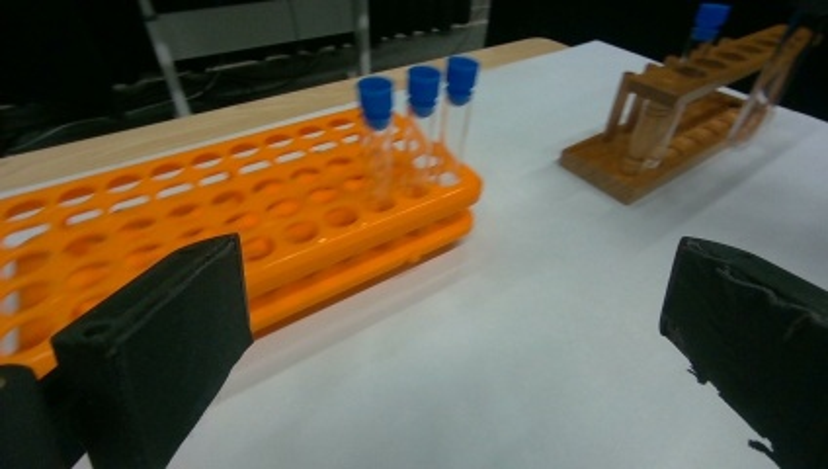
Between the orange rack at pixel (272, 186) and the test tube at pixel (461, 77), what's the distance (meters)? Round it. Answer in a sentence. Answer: Measured point to point, the orange rack at pixel (272, 186) and the test tube at pixel (461, 77) are 0.12 meters apart.
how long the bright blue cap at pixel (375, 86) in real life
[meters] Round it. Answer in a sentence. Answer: The estimated length of the bright blue cap at pixel (375, 86) is 0.02 meters.
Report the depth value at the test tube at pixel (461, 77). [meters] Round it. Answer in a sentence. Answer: Relative to the camera, the test tube at pixel (461, 77) sits at a depth of 0.20 meters.
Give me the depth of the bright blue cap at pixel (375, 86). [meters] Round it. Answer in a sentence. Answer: From the lens, the bright blue cap at pixel (375, 86) is about 0.18 meters away.
